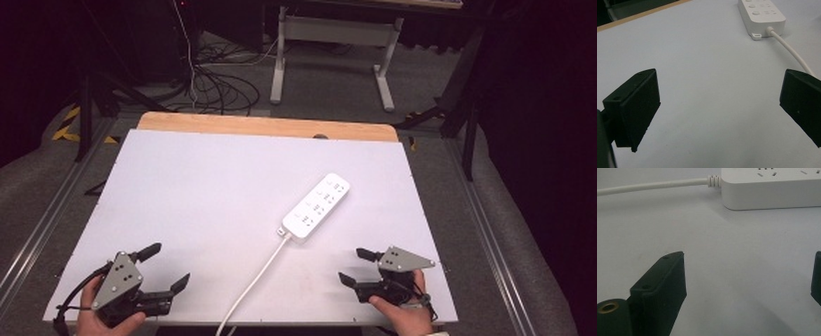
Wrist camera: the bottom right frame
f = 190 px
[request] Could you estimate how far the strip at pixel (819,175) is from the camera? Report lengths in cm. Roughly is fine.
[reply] 17
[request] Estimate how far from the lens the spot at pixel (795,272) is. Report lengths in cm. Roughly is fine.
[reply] 14
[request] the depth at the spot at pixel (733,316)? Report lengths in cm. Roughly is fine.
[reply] 13
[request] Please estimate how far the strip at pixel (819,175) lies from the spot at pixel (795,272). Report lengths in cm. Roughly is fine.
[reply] 10
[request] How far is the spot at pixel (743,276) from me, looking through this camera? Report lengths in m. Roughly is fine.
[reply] 0.15
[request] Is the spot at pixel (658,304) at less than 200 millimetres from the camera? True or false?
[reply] True.
